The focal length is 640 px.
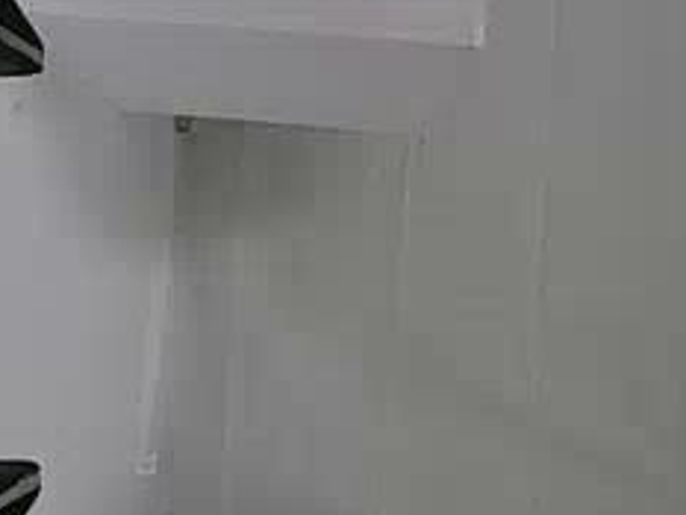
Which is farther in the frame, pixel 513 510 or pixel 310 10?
pixel 513 510

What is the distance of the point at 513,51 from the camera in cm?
108.0

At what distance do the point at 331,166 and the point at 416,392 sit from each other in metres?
0.399

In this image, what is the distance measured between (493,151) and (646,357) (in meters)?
0.424

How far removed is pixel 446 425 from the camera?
1.038 meters

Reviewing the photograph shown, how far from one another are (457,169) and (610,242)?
0.282 m

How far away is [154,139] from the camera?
94.3 centimetres

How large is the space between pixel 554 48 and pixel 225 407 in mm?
815

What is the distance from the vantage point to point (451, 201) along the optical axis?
1060 millimetres

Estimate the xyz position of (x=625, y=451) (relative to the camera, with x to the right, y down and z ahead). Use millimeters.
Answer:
(463, 319, 1042)

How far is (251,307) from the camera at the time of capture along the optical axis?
1.045 metres

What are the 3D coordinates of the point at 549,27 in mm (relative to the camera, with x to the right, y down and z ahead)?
(347, -388, 1085)

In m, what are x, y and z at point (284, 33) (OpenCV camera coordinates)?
(-0.048, -0.181, 0.515)

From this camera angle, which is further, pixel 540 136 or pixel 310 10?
pixel 540 136

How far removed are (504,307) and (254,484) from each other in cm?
50.2

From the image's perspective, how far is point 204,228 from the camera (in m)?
1.052

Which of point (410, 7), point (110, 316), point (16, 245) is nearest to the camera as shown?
point (410, 7)

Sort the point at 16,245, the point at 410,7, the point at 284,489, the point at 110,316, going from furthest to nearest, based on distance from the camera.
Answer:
1. the point at 284,489
2. the point at 110,316
3. the point at 16,245
4. the point at 410,7

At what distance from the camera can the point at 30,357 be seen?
2.071 feet

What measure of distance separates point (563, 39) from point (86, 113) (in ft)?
2.581

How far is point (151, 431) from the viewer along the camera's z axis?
1019mm

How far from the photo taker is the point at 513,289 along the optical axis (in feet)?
3.455

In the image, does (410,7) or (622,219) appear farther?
(622,219)
